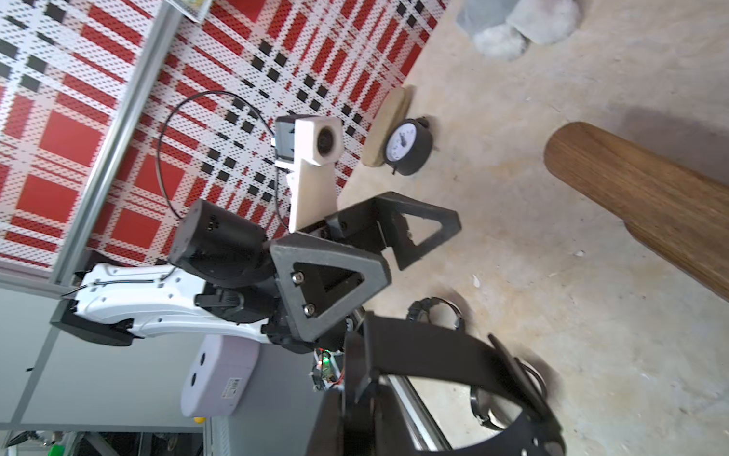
I'd like the distance from the camera to the black watch @ (481, 415). Report lengths in mm. Answer in a sentence.
=> The estimated depth of the black watch @ (481, 415) from the camera is 332 millimeters.
Compare the surface at (322, 105) with the surface at (302, 329): which one is closer to the camera? Answer in a sentence.
=> In the comparison between the surface at (322, 105) and the surface at (302, 329), the closer to the camera is the surface at (302, 329).
Pick the nearer of the surface at (677, 292) and the surface at (168, 125). Answer in a sentence.
=> Of the surface at (677, 292) and the surface at (168, 125), the camera is closer to the surface at (677, 292).
Along the optical axis, what's the offset from the surface at (137, 304) to the surface at (513, 148) (mm)? Answer in a sentence.
=> The front-to-back separation from the surface at (137, 304) back to the surface at (513, 148) is 79 millimeters.
What's the depth of the surface at (187, 48) in this frame (mm)? Answer in a sentence.
=> The surface at (187, 48) sits 553 millimeters from the camera.
Quick check: how far is the black watch @ (481, 415) from the surface at (677, 292) (mm)? Answer in a sentence.
=> A straight line from the black watch @ (481, 415) to the surface at (677, 292) would be 199 millimeters long.
